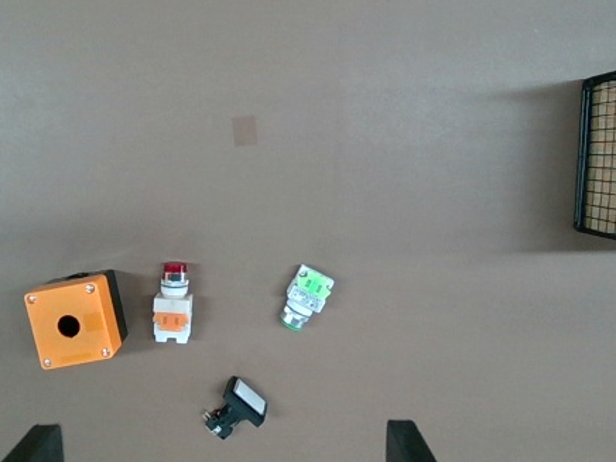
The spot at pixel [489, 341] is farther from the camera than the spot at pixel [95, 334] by 10.2 cm.
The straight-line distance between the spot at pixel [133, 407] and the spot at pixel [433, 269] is 35.6 cm.
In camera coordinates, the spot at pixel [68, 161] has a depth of 54.3 cm.
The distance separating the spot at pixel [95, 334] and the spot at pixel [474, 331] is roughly 39.3 cm.
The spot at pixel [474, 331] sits 60.6 cm from the camera.
